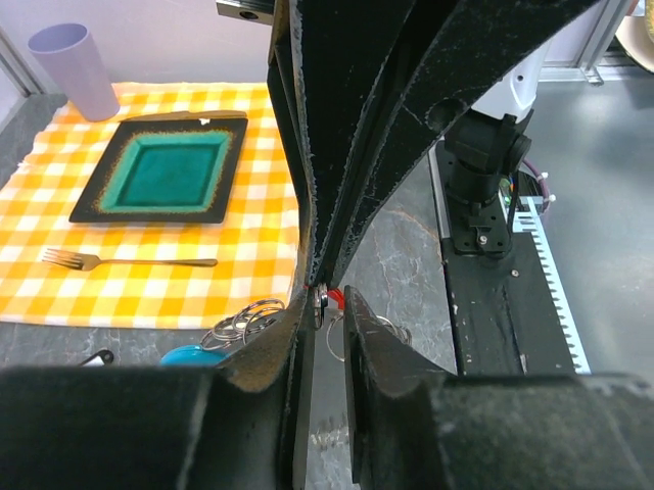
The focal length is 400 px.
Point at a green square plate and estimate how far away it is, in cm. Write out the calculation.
Pixel: (161, 170)
Opposite edges: (95, 169), (235, 170)
Apparent span = sqrt((235 - 95)^2 + (170 - 169)^2) = 140 px
True span: about 20.5 cm
Distance = focal length * true span / apparent span = 400 * 20.5 / 140 = 58.6 cm
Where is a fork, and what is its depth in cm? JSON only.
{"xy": [76, 260], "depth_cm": 49.9}
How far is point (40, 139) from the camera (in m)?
0.641
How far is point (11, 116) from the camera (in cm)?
68.8
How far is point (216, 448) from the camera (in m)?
0.044
